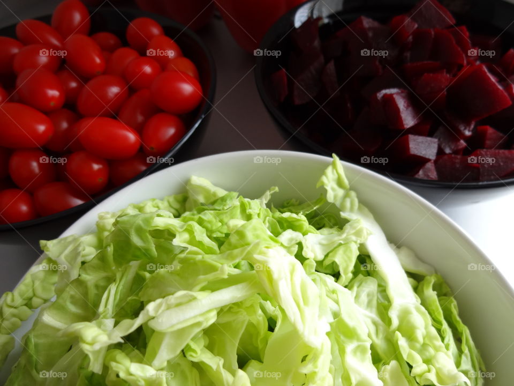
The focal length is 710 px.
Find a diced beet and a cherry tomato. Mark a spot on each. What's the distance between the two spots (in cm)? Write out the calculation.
Diced beet: at (477, 95), depth ≈ 31.1 cm
Cherry tomato: at (108, 138), depth ≈ 32.6 cm
Offset across the image ≈ 16.7 cm
Depth offset = 32.6 − 31.1 = 1.5 cm
Distance = √(offset across the image² + depth offset²) = √(16.7² + 1.5²) = 16.8 cm
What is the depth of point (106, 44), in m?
0.38
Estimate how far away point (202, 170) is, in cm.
28.1
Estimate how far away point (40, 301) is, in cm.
25.8
